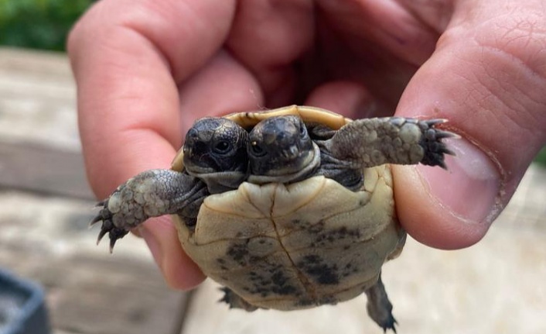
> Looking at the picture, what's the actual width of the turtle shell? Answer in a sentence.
It's about 3.6cm across.
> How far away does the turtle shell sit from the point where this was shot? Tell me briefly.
About 17.1cm from the camera.
